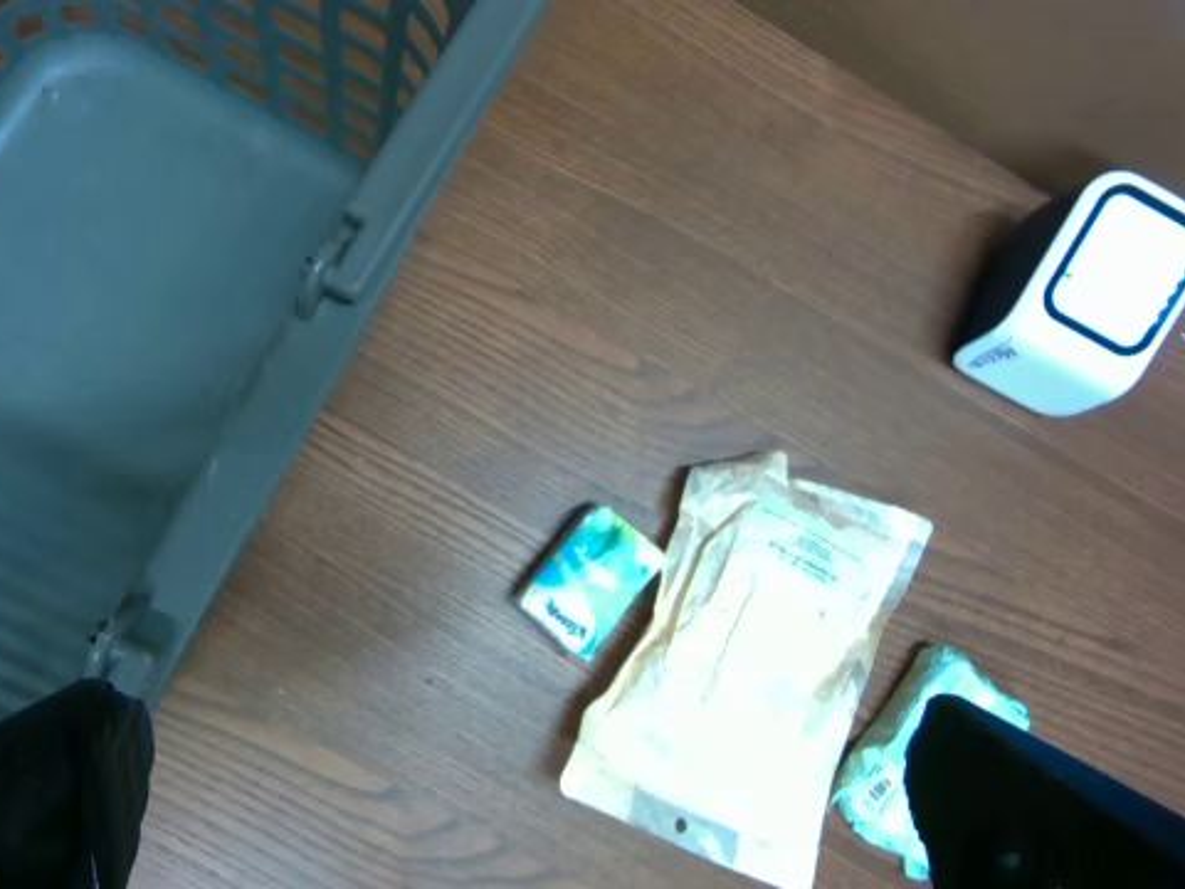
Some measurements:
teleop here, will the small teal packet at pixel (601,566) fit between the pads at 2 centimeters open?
No
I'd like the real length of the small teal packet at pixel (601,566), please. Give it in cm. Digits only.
7.3
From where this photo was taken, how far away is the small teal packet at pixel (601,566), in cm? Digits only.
44.0
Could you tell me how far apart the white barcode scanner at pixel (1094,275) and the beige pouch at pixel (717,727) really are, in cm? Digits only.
33.9
